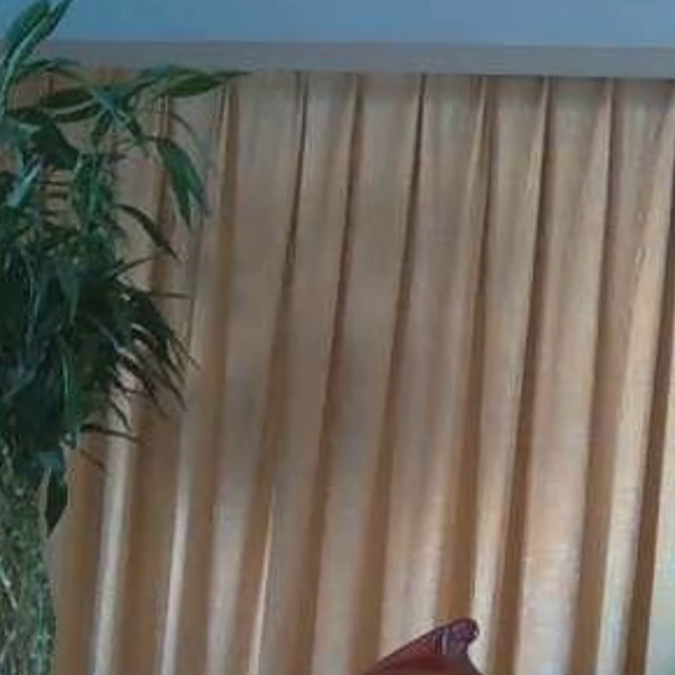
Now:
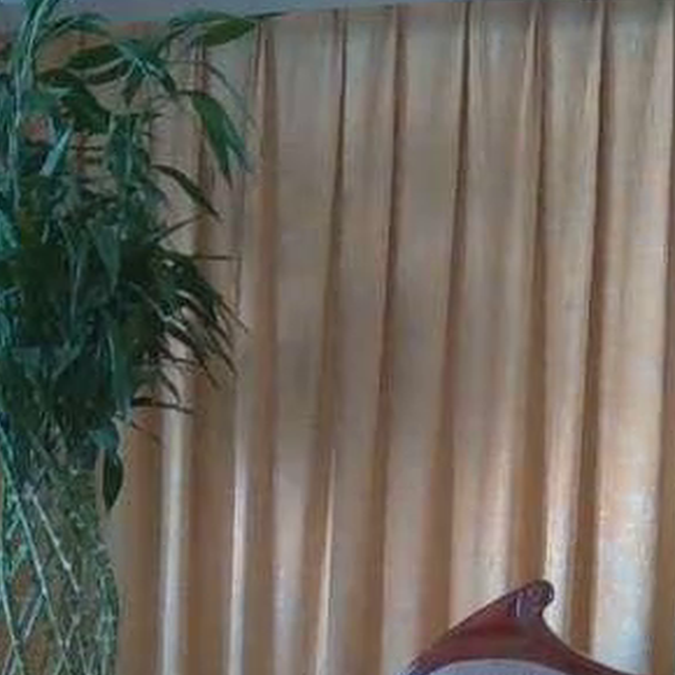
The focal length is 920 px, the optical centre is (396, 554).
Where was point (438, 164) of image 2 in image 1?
[388, 222]
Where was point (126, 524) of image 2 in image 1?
[66, 547]
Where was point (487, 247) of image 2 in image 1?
[431, 303]
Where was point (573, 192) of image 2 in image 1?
[513, 257]
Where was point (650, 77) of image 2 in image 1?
[588, 158]
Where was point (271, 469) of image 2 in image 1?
[212, 500]
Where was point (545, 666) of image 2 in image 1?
out of view
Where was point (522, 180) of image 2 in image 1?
[466, 243]
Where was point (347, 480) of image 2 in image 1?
[286, 516]
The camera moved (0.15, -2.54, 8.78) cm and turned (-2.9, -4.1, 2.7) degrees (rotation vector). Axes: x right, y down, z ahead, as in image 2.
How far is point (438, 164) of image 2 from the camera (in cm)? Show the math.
Match in image 1: (388, 222)
Lens distortion: small
Without the rotation = (388, 222) rotated by (2.9, 4.1, -2.7) degrees = (437, 167)
Parallax in y = 167 - 164 = 3 px, too small to triangulate
Depth ≈ 240.6 cm
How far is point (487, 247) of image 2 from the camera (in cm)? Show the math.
Match in image 1: (431, 303)
Lens distortion: small
Without the rotation = (431, 303) rotated by (2.9, 4.1, -2.7) degrees = (485, 248)
Parallax in x = 485 - 487 = -2 px, too small to triangulate
Depth ≈ 239.3 cm
